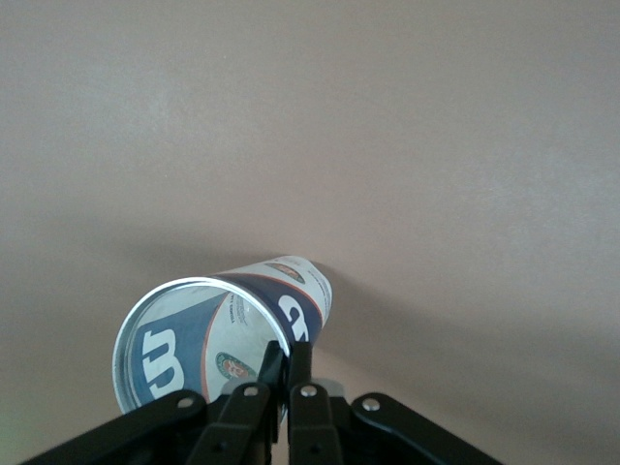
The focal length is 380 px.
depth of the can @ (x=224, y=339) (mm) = 222
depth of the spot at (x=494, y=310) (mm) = 334
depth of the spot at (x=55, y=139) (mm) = 379
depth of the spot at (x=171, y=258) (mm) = 370
